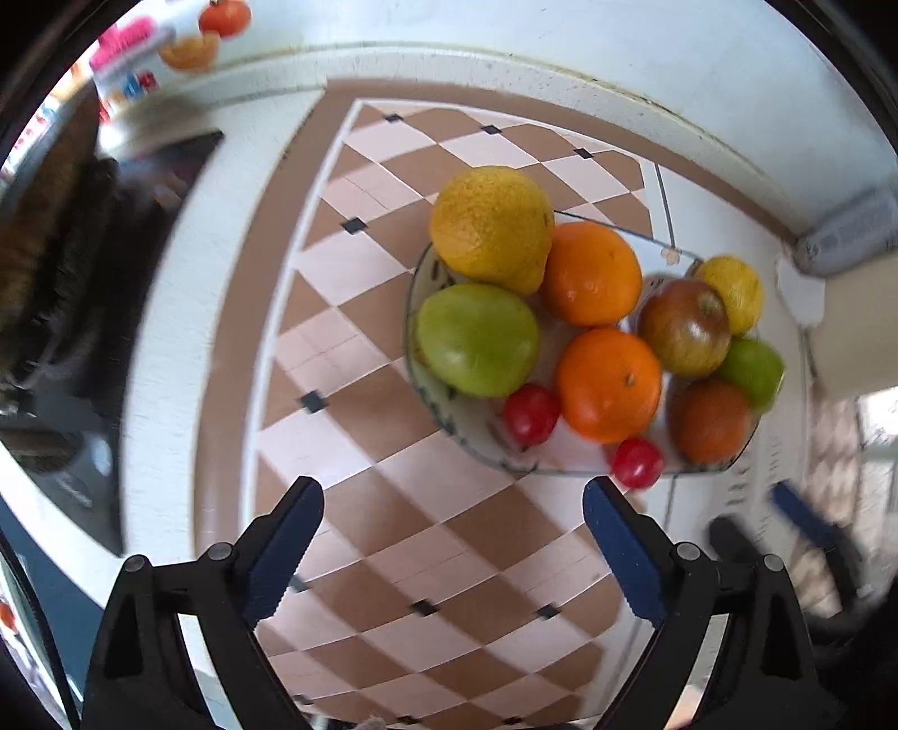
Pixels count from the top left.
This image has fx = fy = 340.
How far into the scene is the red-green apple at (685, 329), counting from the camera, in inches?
It's roughly 6.3 inches from the lens.
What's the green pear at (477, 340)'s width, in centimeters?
6.1 centimeters
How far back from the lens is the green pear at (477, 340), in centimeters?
Estimated at 15.0 centimeters.
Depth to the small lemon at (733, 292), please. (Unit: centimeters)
Its depth is about 16.4 centimeters.
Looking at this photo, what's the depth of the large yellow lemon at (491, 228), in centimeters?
13.7 centimeters.
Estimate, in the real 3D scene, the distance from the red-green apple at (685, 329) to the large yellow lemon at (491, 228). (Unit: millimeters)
Approximately 123 millimeters.
